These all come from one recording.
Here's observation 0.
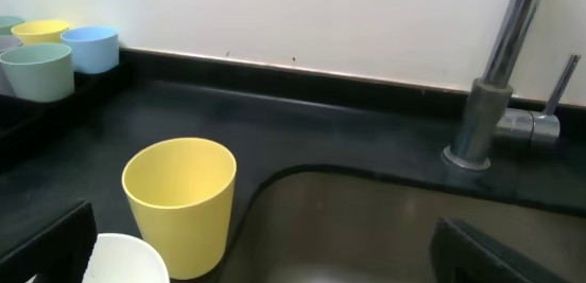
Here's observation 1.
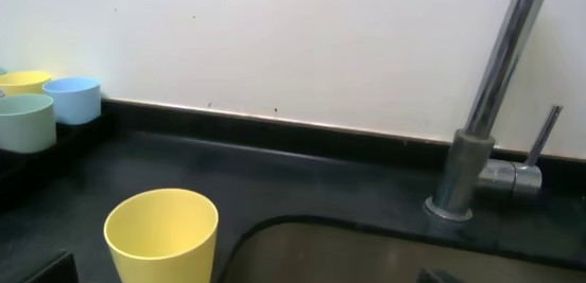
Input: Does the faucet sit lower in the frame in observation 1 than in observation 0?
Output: yes
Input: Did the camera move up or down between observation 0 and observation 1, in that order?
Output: up
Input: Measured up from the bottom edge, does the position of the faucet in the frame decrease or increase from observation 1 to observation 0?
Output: increase
